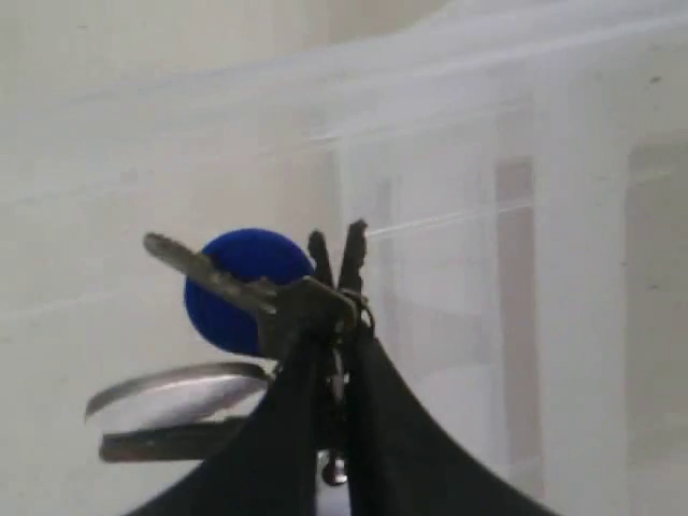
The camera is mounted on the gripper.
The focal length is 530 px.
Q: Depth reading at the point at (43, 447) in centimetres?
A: About 22.7 centimeters.
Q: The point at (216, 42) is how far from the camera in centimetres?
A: About 24.3 centimeters.
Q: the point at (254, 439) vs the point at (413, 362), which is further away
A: The point at (413, 362).
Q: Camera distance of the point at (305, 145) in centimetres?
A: About 26.0 centimeters.
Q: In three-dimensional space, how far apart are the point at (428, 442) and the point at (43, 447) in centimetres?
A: About 21.4 centimeters.
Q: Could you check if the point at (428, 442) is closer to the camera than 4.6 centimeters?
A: Nope.
